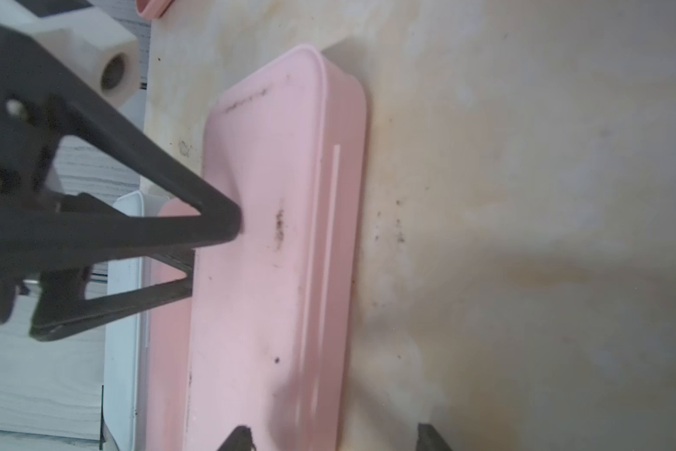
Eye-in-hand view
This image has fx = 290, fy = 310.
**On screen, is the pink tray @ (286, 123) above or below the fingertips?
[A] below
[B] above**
[B]

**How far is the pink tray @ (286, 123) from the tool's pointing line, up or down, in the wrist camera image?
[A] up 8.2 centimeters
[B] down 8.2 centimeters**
[A]

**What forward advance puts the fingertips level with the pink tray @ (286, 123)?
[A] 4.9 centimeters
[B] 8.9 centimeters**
[A]

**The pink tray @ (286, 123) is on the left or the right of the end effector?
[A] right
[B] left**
[B]

